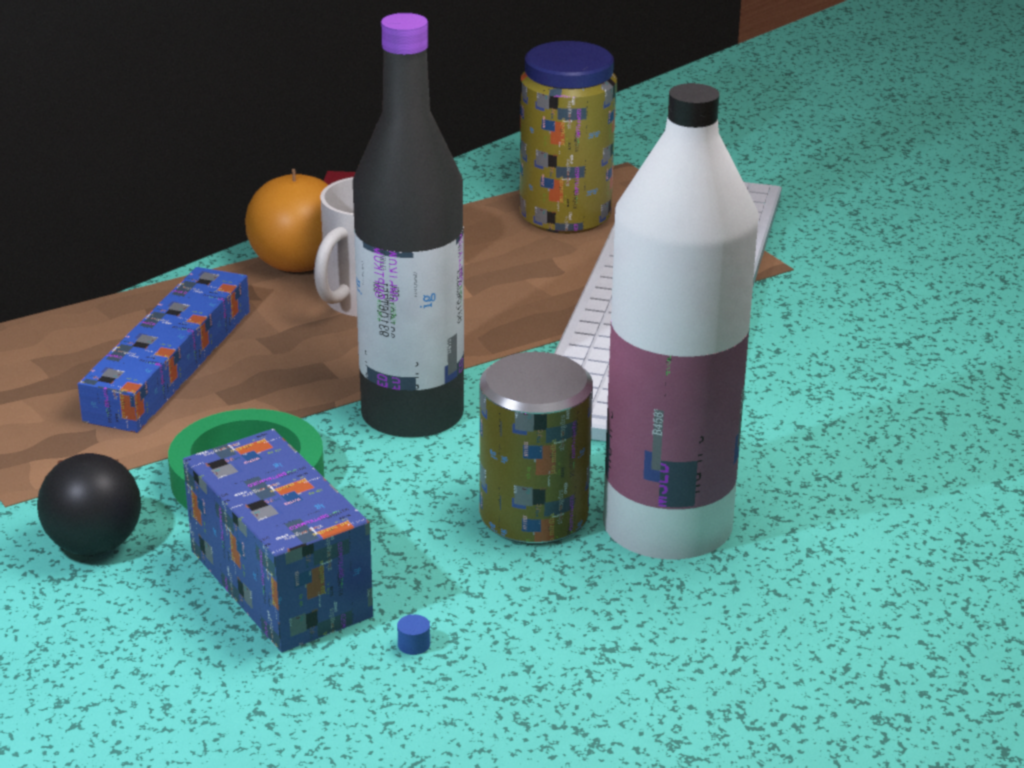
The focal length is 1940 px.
the depth at the box at (163, 350)?
A: 0.5 metres
B: 1.4 metres
C: 0.8 metres
D: 2.5 metres
-> B
the depth at the jar at (567, 136)?
A: 0.3 metres
B: 1.6 metres
C: 0.5 metres
D: 0.9 metres
-> B
the depth at point (807, 288)?
A: 3.1 metres
B: 1.6 metres
-> B
the depth at the bottle at (679, 339)?
A: 2.2 metres
B: 1.2 metres
-> B
the depth at point (690, 433)?
A: 1.2 metres
B: 0.6 metres
-> A
the depth at point (53, 617)?
A: 2.2 metres
B: 7.4 metres
C: 1.2 metres
D: 4.1 metres
-> C
Can you tell if point (334, 366) is closer to the camera than point (547, 744)?
A: Yes
B: No
-> B
